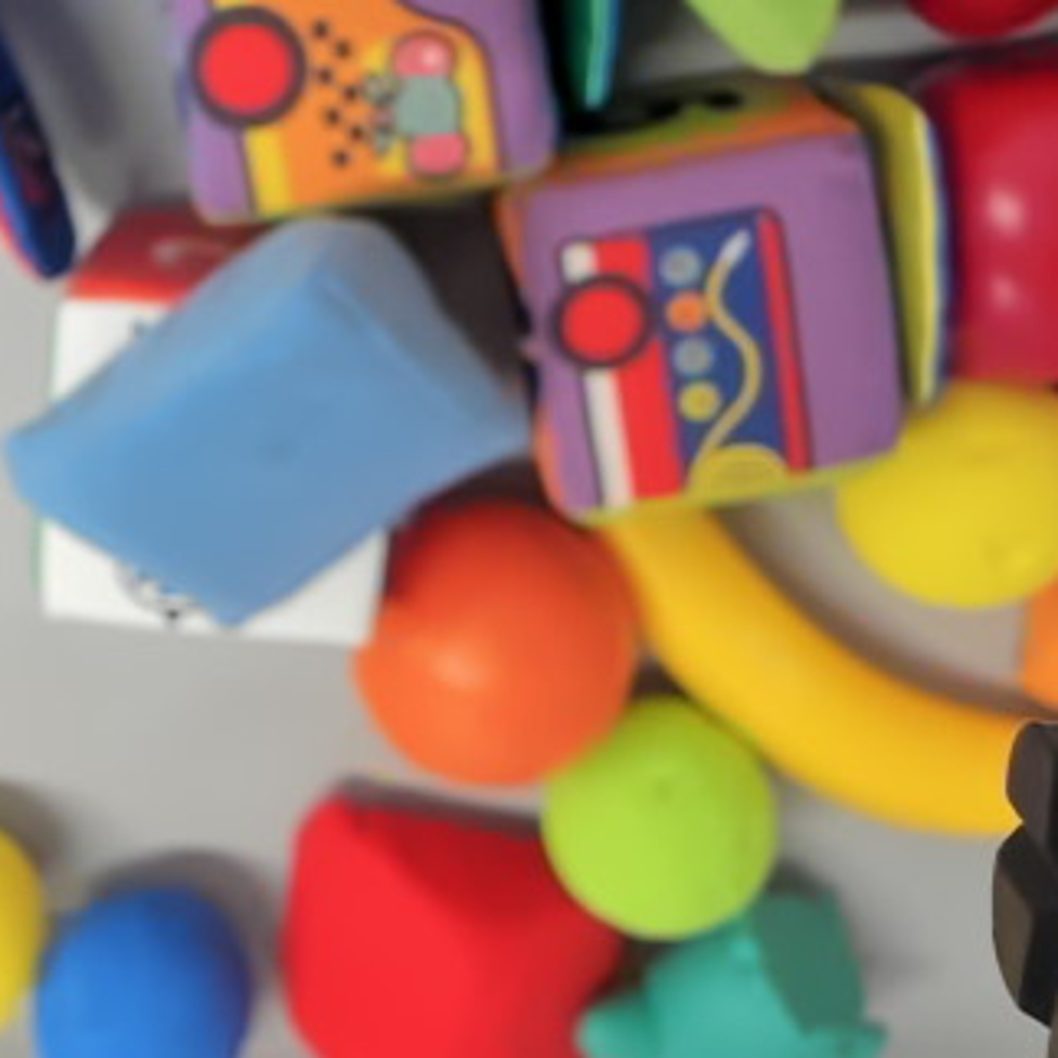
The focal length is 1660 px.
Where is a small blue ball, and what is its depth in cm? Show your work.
Location: (142, 990)
Opposite edges: (37, 992), (253, 992)
Size in the image = 253 - 37 = 216 px
True size ≈ 5.9 cm
Depth = focal length * true size / size in the image = 1660 * 5.9 / 216 = 45.3 cm
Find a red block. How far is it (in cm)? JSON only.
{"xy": [443, 954], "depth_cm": 44.3}
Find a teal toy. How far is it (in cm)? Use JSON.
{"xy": [738, 1013], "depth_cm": 44.4}
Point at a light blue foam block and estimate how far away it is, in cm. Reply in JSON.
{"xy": [263, 414], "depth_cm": 30.1}
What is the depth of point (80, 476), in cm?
29.3
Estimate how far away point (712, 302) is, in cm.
36.0
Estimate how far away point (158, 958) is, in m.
0.446
